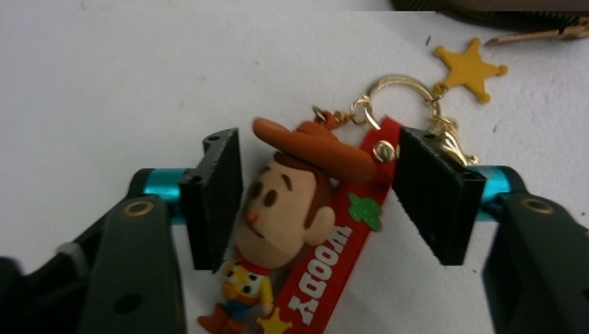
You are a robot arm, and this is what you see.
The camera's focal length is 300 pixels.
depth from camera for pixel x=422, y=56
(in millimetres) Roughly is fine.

136 mm.

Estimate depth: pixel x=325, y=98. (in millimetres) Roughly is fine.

128 mm.

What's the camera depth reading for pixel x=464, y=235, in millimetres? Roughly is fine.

68 mm.

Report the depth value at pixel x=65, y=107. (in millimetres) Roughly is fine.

127 mm.

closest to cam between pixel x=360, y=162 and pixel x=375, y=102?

Pixel x=360, y=162.

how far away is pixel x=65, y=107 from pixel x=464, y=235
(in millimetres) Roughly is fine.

153 mm.

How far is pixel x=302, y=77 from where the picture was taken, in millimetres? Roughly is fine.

132 mm.

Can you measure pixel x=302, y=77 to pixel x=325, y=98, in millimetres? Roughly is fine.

14 mm.

